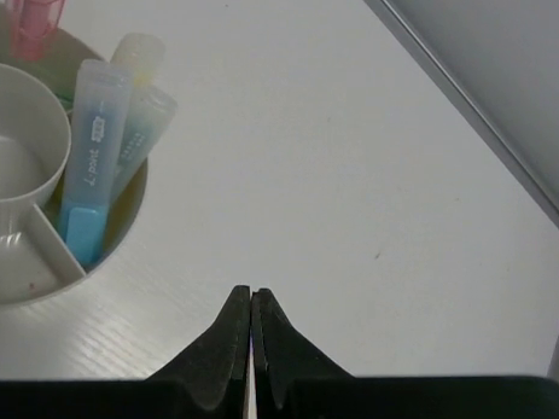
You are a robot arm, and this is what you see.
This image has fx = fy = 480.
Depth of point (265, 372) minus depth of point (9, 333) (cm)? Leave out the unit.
-19.9
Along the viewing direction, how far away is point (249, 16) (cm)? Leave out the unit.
42.3
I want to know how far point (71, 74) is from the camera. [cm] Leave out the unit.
26.4
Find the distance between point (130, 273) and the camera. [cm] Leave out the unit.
32.5
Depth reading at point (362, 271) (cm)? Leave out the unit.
43.2
